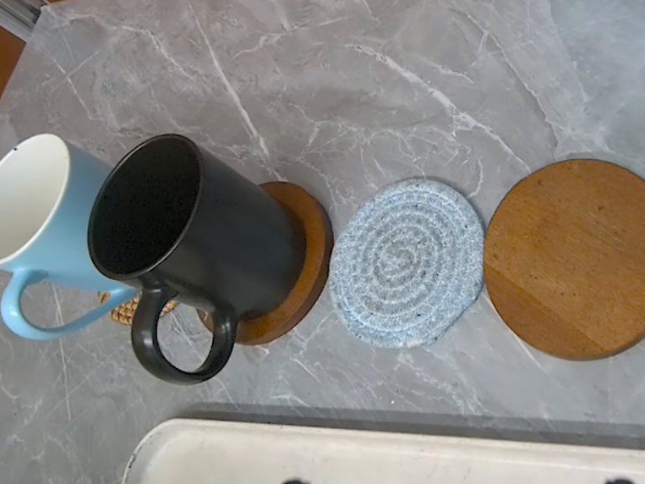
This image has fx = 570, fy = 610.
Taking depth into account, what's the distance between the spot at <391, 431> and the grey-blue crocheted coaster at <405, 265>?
About 9.1 centimetres.
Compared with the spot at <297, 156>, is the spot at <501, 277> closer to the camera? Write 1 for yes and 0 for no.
1
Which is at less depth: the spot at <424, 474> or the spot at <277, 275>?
The spot at <424, 474>.
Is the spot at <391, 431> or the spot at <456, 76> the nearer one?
The spot at <391, 431>.
